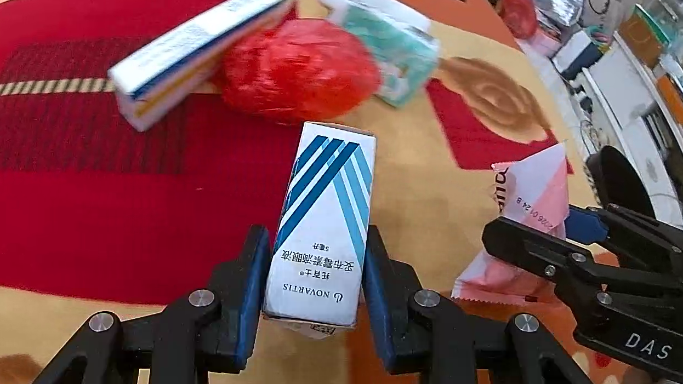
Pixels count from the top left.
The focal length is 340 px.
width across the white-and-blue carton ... 0.03 m.
